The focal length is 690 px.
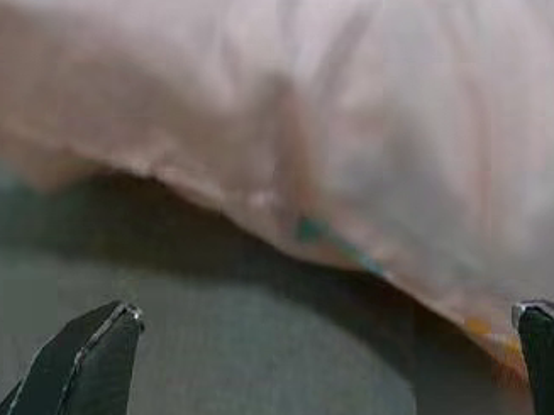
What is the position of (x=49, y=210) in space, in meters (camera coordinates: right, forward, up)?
(-0.091, 0.281, -0.001)

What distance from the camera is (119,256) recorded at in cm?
26.5

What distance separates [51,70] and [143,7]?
3.1 centimetres

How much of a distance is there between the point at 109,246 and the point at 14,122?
0.07 m

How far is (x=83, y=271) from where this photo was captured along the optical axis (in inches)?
10.32

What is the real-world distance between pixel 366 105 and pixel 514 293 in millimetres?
81

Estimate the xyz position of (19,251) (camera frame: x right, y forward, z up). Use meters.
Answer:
(-0.100, 0.270, -0.017)

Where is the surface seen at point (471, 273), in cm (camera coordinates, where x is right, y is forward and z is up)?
(6.2, 21.8, -2.1)

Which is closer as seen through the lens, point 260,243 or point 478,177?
point 478,177

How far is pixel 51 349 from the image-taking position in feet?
0.29

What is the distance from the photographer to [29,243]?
0.892 ft

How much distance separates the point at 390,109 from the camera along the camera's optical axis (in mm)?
195

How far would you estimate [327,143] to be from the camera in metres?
0.20

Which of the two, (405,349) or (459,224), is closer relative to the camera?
(459,224)

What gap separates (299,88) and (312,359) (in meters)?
0.11

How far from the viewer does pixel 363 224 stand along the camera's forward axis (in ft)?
0.70

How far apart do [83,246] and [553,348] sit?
0.20 meters

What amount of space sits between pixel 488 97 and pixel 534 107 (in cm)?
1.5

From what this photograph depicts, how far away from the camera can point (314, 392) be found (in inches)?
9.59

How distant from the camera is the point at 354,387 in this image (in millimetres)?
251

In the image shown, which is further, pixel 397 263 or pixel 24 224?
pixel 24 224
